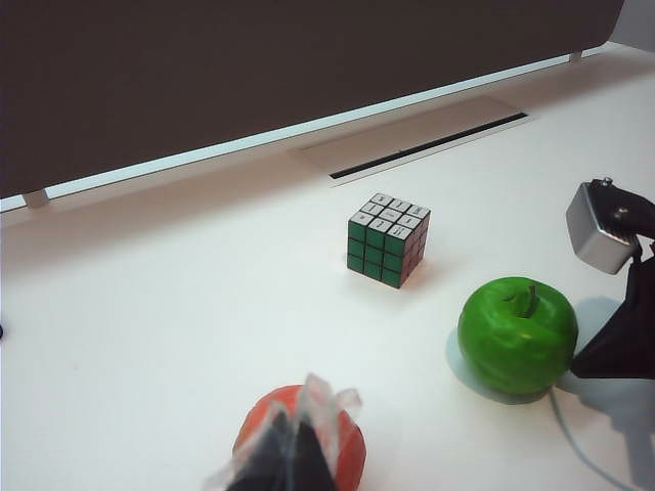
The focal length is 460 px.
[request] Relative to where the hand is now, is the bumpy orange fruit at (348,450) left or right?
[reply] Right.
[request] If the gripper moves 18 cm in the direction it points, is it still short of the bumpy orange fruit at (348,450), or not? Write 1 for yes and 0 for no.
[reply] 0
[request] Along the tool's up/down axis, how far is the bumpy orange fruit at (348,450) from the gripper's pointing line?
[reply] Down: 13.5 cm.
